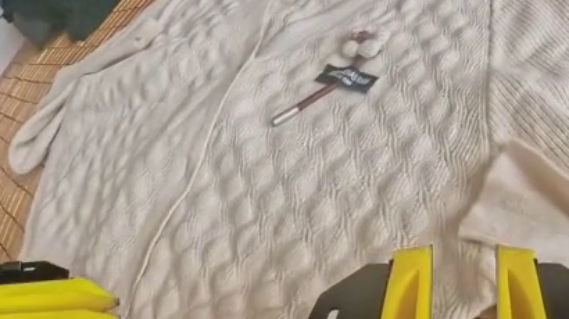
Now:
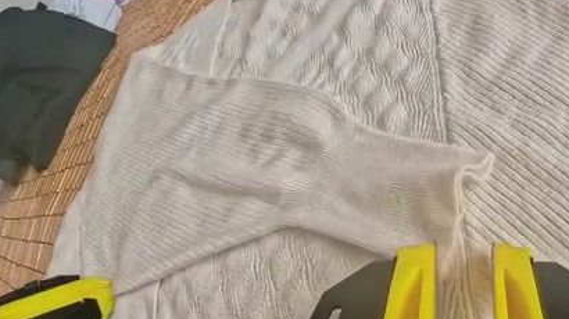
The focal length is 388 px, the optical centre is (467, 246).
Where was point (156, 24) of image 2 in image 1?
out of view
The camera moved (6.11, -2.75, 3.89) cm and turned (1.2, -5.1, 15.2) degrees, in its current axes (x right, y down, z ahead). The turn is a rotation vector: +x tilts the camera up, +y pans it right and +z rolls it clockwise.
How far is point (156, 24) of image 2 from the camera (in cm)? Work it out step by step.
Same point in image 1: out of view, so can't triangulate
Estimated depth ≈ 47.0 cm
